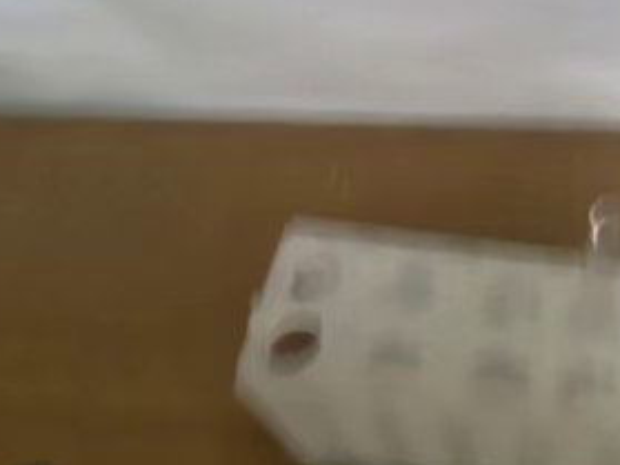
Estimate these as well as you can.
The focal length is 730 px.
**Question:** How far is the spot at <481, 259> from me, looking through this camera (millimetres)? A rough figure will do.
**Answer:** 216 mm

**Question:** Which is further into the scene, the translucent white plastic tube rack seen at <572, 406> or the spot at <510, 103>?
**Answer:** the spot at <510, 103>

**Question:** Which is farther from the spot the photo was taken from, the spot at <278, 3> or the spot at <50, 143>?
**Answer:** the spot at <50, 143>

**Question:** What's the depth to the spot at <234, 210> (millimetres)? A rough figure will do.
**Answer:** 377 mm

**Question:** Is the spot at <165, 92> at less than 1000 mm from the camera?
**Answer:** yes

**Question:** What's the distance to the spot at <250, 112> from the camera position (millimetres)? A rough figure will do.
**Answer:** 412 mm

